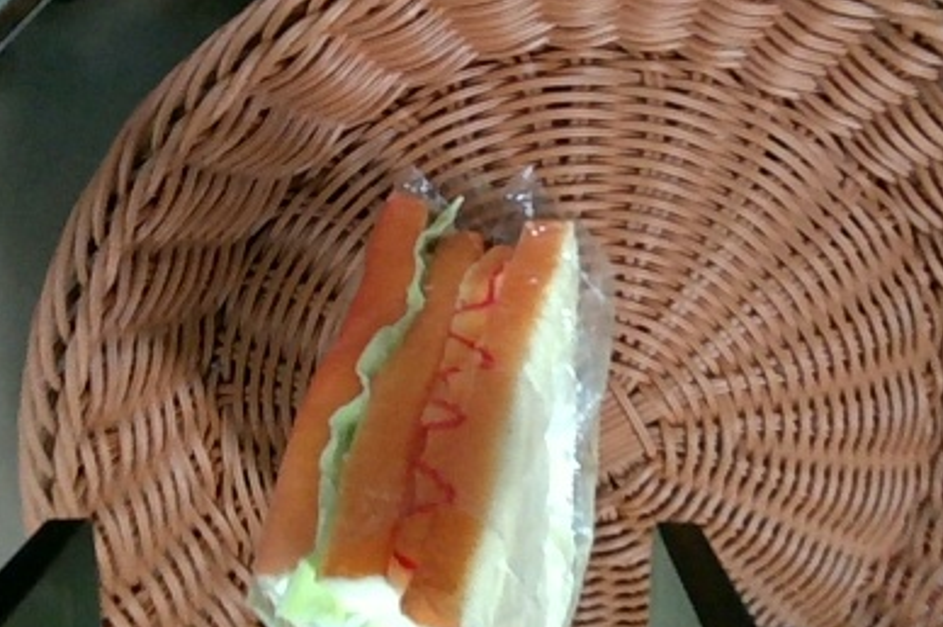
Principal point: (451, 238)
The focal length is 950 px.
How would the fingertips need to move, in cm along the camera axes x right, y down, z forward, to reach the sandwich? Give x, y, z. [0.7, 0.1, -0.1]
